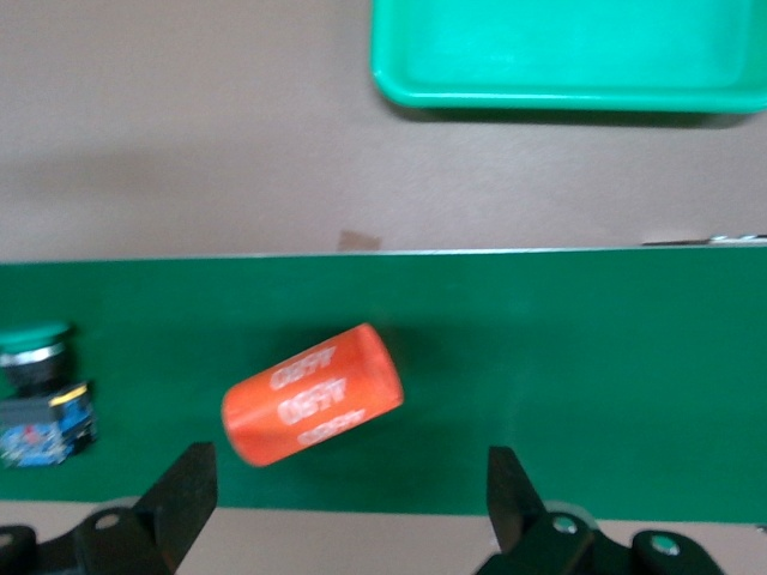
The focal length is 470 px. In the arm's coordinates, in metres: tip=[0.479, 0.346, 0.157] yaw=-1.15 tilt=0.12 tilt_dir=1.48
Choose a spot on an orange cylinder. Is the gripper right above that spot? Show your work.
Orange cylinder: pixel (313, 392)
Going straight down, the gripper lands at: (369, 424)
Gap right in the picture ~ -0.023 m
Gap up in the picture ~ 0.015 m
Picture right, in the arm's axes = (cos(yaw), sin(yaw)) = (cos(-1.15), sin(-1.15)) = (0.408, -0.913)
Picture up, in the arm's axes = (-sin(yaw), cos(yaw)) = (0.913, 0.408)
Move = gap right * picture right + gap up * picture up = -0.023 * (0.408, -0.913) + 0.015 * (0.913, 0.408) = (0.004, 0.027) m
Goal = tip + move = (0.479, 0.346) + (0.004, 0.027) = (0.483, 0.373) m
Length of the move = sqrt(0.004**2 + 0.027**2) = 0.027 m
Lined up (within 0.02 m)? 0.027 >= 0.02, so no
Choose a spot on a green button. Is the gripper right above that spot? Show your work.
Green button: pixel (37, 406)
Going straight down, the gripper lands at: (369, 424)
Gap right in the picture ~ -0.189 m
Gap up in the picture ~ -0.007 m (as if seen from straight overhead; perspective puts the point's pixel above the landing spot)
Picture right, in the arm's axes = (cos(yaw), sin(yaw)) = (cos(-1.15), sin(-1.15)) = (0.408, -0.913)
Picture up, in the arm's axes = (-sin(yaw), cos(yaw)) = (0.913, 0.408)
Move = gap right * picture right + gap up * picture up = -0.189 * (0.408, -0.913) + (-0.007) * (0.913, 0.408) = (-0.084, 0.170) m
Goal = tip + move = (0.479, 0.346) + (-0.084, 0.170) = (0.395, 0.516) m
Length of the move = sqrt((-0.084)**2 + 0.170**2) = 0.190 m
Lined up (within 0.02 m)? 0.190 >= 0.02, so no
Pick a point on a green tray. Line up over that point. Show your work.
Green tray: pixel (565, 61)
Going straight down, the gripper lands at: (369, 424)
Gap right in the picture ~ 0.116 m
Gap up in the picture ~ 0.197 m
Picture right, in the arm's axes = (cos(yaw), sin(yaw)) = (cos(-1.15), sin(-1.15)) = (0.408, -0.913)
Picture up, in the arm's axes = (-sin(yaw), cos(yaw)) = (0.913, 0.408)
Move = gap right * picture right + gap up * picture up = 0.116 * (0.408, -0.913) + 0.197 * (0.913, 0.408) = (0.227, -0.026) m
Goal = tip + move = (0.479, 0.346) + (0.227, -0.026) = (0.706, 0.320) m
Length of the move = sqrt(0.227**2 + (-0.026)**2) = 0.228 m
Lined up before the move (within 0.02 m)? 0.228 >= 0.02, so no
